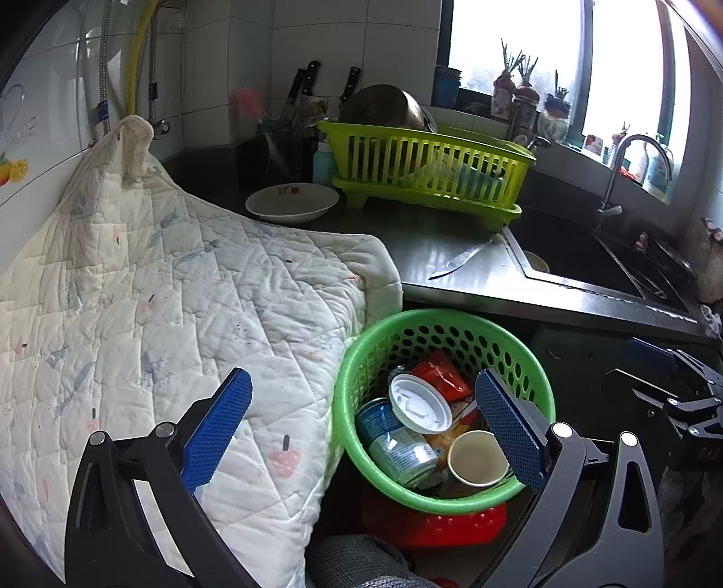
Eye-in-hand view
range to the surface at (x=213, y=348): 10 in
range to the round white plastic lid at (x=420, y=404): 13 in
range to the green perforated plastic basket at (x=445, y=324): 15 in
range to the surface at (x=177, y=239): 15 in
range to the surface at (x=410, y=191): 20 in
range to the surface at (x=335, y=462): 10 in
